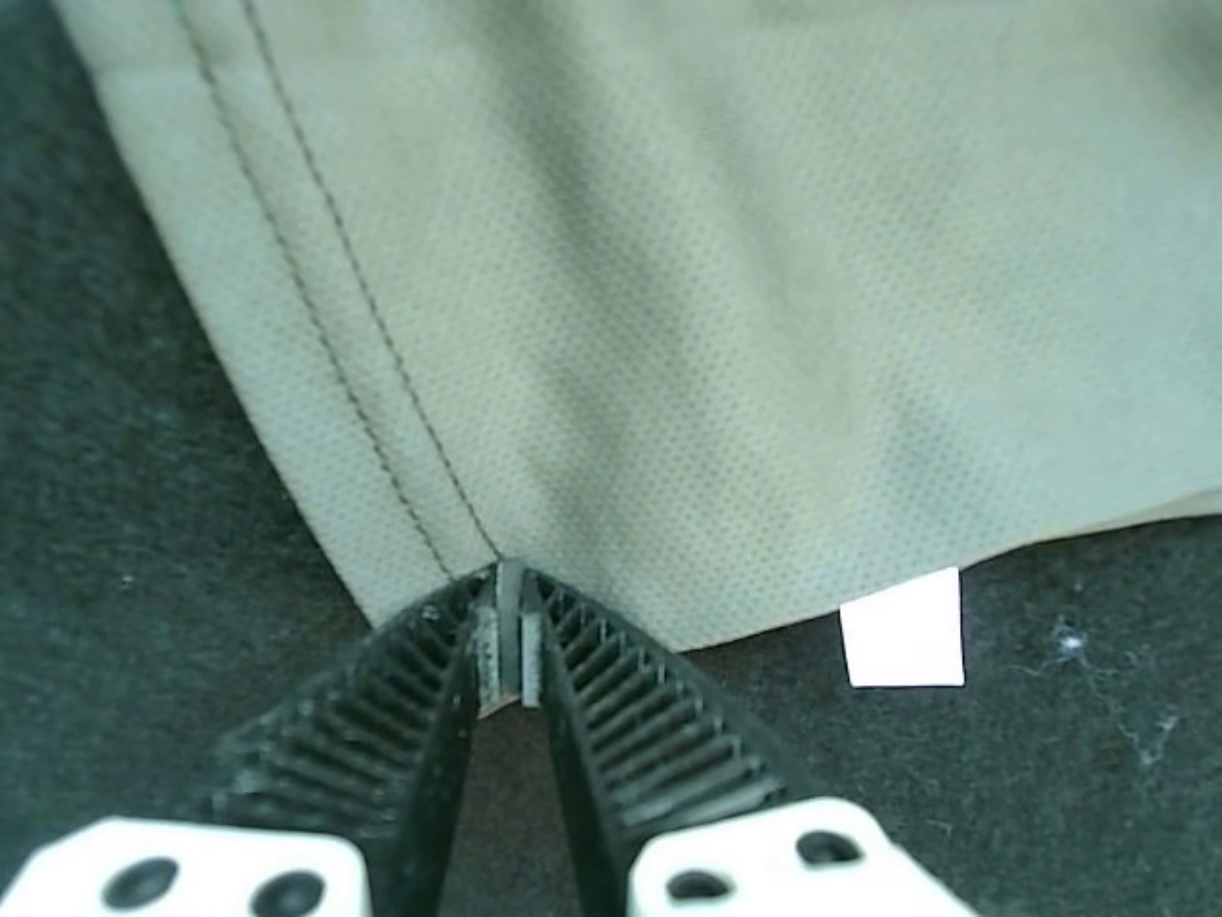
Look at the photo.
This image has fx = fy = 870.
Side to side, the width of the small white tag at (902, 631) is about 0.8 inches.
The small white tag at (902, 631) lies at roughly 6.0 inches from the camera.
